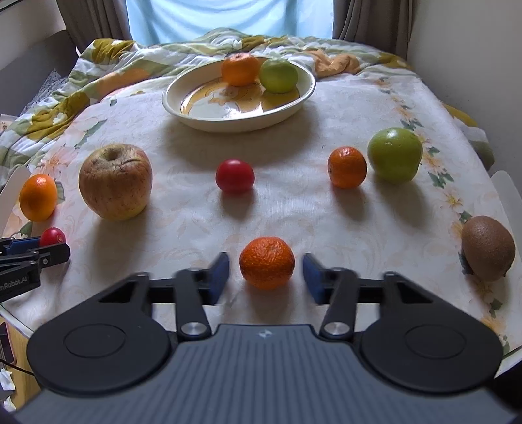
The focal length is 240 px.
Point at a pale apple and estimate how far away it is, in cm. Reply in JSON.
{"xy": [115, 180], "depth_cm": 15.9}
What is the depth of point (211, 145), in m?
0.251
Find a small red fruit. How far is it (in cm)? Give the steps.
Location: (234, 174)
Endpoints: (215, 176), (254, 176)
Span in pixels = 254 - 215 = 39 px
Real span ≈ 3.2 cm
Distance = focal length * real span / span in pixels = 240 * 3.2 / 39 = 19.7 cm
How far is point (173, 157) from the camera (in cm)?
24.4
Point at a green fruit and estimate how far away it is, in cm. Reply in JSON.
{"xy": [394, 149], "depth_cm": 18.3}
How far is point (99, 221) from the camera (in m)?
0.197
